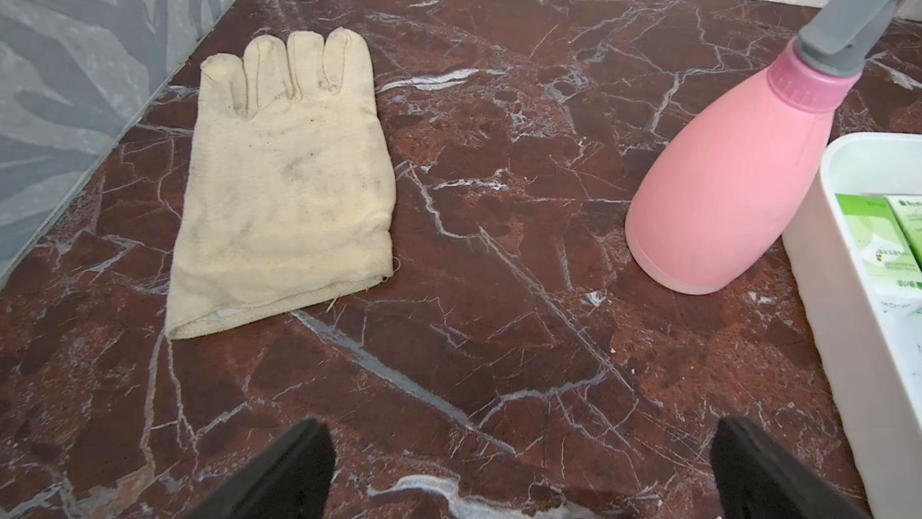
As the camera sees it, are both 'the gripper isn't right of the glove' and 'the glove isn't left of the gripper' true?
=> no
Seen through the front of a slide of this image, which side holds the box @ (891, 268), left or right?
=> right
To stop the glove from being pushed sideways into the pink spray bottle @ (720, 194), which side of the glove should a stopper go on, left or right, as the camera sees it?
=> right
